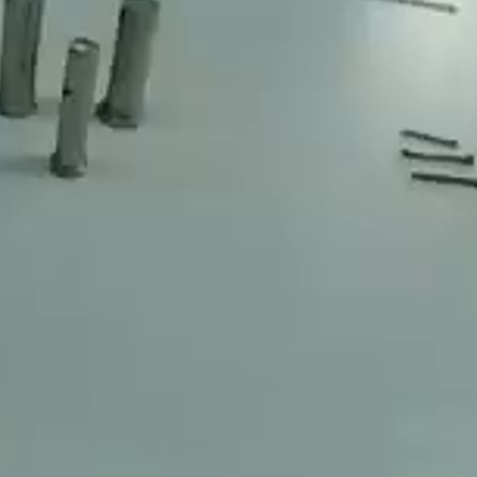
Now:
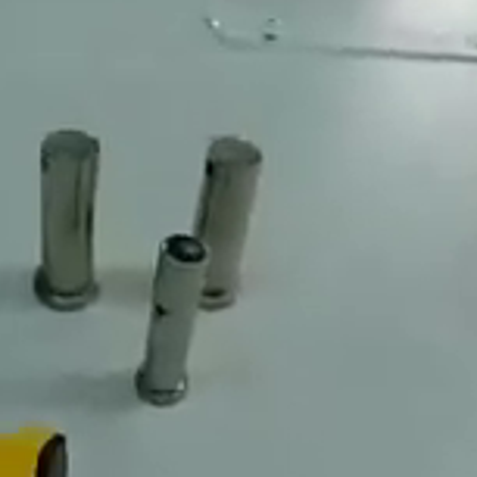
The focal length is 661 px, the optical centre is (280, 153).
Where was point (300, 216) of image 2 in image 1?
[209, 84]
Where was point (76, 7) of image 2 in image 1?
out of view
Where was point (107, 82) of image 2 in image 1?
out of view
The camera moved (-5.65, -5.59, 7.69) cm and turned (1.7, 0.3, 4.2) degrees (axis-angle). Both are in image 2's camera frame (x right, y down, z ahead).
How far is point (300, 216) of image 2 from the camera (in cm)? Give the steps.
Same point in image 1: (209, 84)
Lens distortion: small
With the camera's turn undone = (209, 84) rotated by (-1.7, -0.3, -4.2) degrees = (202, 109)
Parallax in y = 109 - 216 = -107 px
Pixels from centre = 109 - 153 = -44 px
Depth = (focal length * move down - pixels from centre * move ahead) / parallax = (661 * (-5.59) - (-44) * 7.69) / (-107) = (-3694.99 - (-338.36)) / (-107) = -3356.63 / (-107) = 31.4 cm
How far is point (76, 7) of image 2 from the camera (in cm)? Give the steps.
Same point in image 1: out of view, so can't triangulate
Depth by eye ≈ 46.0 cm
